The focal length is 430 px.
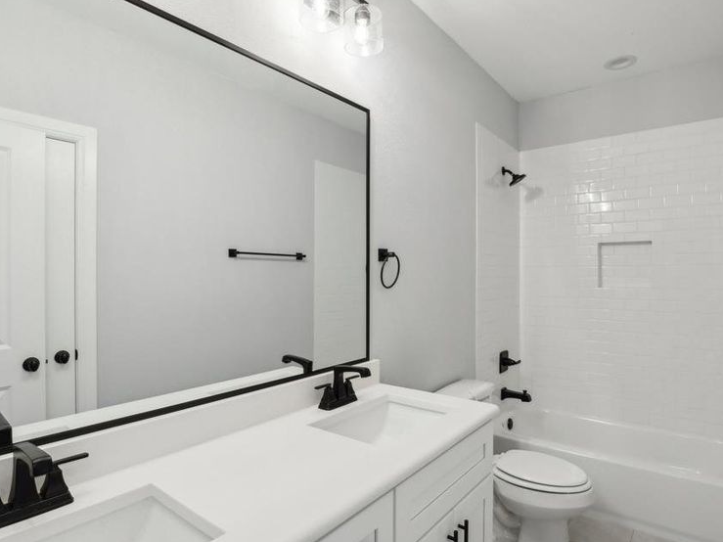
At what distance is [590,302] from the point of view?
2.93 metres

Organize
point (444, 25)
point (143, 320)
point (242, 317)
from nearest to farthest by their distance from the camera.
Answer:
point (143, 320) < point (242, 317) < point (444, 25)

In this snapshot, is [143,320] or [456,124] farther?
[456,124]

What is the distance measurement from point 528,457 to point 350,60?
2.11 meters

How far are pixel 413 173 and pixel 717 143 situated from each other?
78.9 inches

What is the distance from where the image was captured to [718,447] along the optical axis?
7.99 feet

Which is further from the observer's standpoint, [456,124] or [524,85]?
[524,85]

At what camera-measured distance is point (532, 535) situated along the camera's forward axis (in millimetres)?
2034

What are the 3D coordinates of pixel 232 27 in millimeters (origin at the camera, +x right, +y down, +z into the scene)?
(-385, -731, 1305)

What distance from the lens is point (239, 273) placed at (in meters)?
1.30

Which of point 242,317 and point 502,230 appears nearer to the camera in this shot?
point 242,317

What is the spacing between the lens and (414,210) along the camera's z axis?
205 cm

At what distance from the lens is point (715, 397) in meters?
2.50

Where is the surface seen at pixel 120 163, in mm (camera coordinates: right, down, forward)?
(-564, -253, 1043)

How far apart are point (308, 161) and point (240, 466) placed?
100 centimetres

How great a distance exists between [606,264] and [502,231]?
2.48ft

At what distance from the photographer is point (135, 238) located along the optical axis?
1075 millimetres

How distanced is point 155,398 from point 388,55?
5.40 feet

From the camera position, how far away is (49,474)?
83cm

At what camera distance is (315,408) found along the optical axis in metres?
1.44

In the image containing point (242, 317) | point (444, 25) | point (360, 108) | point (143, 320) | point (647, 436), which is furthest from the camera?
point (647, 436)

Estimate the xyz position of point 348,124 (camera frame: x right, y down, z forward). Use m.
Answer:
(-0.05, -0.58, 1.69)

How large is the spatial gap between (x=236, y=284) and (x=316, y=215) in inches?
16.2
